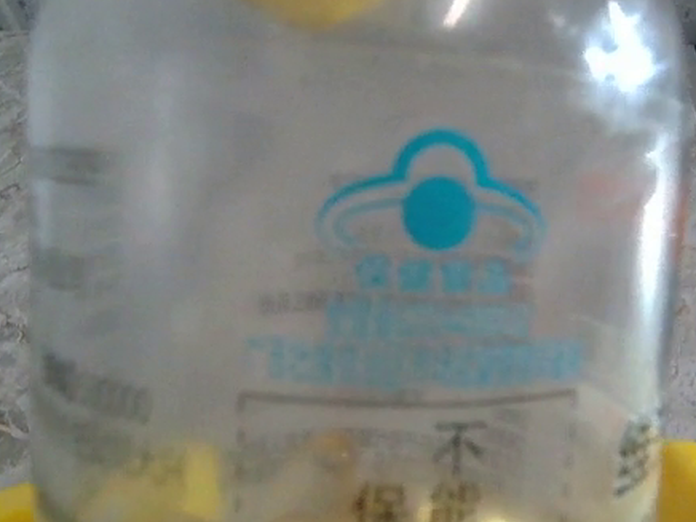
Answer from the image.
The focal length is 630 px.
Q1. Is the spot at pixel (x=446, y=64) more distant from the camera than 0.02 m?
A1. Yes

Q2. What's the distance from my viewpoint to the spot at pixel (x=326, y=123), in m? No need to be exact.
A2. 0.05 m

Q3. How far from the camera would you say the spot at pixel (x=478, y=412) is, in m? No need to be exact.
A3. 0.05 m

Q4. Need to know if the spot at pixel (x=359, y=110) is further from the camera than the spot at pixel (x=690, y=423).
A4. No

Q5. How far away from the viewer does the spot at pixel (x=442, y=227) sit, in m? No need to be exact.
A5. 0.05 m

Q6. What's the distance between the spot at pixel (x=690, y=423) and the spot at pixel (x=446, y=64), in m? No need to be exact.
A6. 0.24 m

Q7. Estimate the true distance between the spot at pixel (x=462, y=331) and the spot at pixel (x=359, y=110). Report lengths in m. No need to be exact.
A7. 0.02 m

